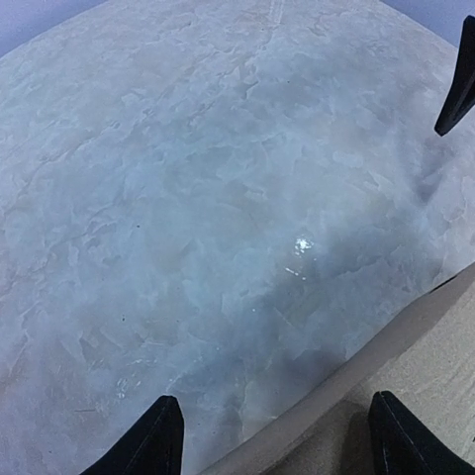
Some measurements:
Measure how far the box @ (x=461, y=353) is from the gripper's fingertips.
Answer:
67 millimeters
